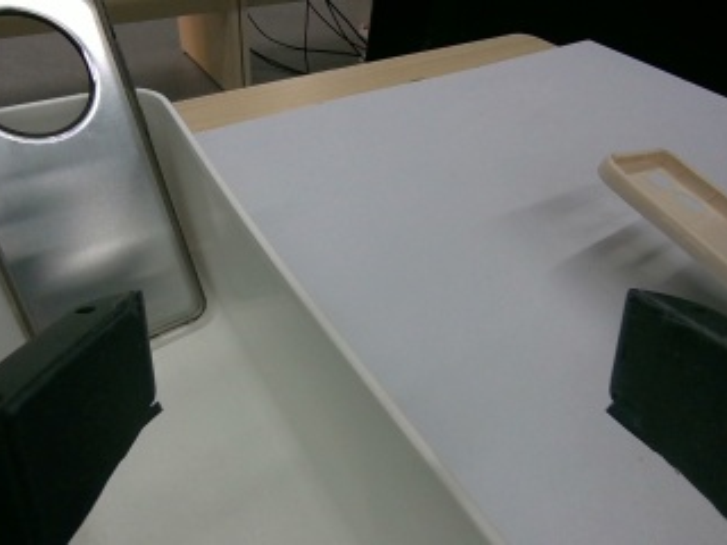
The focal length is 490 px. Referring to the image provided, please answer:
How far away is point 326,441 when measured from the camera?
0.179 meters

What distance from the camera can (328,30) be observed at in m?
2.231

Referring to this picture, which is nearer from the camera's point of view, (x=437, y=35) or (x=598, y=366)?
(x=598, y=366)

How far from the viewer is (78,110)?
8.70 inches

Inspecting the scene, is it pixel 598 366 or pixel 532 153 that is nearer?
pixel 598 366

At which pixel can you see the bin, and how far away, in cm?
(237, 214), 17.5 cm

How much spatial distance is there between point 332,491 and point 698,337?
0.504ft

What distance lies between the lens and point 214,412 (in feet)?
0.721

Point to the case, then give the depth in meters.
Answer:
[709, 223], 0.276 meters

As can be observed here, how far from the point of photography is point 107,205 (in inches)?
8.86

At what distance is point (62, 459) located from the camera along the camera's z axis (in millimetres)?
65

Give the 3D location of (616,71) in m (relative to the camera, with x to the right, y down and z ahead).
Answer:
(0.282, -0.225, 0.560)

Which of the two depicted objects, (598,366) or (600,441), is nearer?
(600,441)

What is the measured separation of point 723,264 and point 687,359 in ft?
0.664

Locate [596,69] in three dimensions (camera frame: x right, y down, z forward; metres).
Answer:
(0.260, -0.227, 0.560)

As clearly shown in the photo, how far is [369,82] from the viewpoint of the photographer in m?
0.532

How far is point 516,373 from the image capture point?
10.07 inches

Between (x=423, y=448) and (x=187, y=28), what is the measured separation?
2176 millimetres

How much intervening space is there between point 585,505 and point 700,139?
395mm
